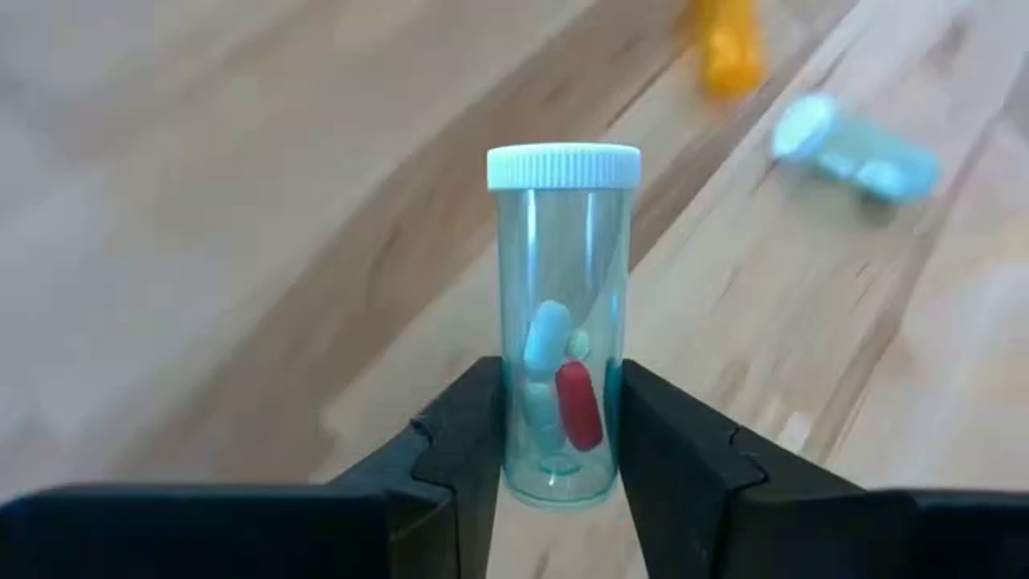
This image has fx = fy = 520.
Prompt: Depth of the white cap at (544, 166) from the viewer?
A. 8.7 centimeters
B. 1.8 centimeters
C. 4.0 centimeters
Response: A. 8.7 centimeters

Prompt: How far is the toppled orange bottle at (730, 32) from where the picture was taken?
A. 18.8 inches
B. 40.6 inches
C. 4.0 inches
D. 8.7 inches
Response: D. 8.7 inches

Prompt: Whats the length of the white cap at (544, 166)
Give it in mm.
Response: 27 millimeters

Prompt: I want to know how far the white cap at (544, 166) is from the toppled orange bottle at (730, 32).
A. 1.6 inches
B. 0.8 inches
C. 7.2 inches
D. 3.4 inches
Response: C. 7.2 inches

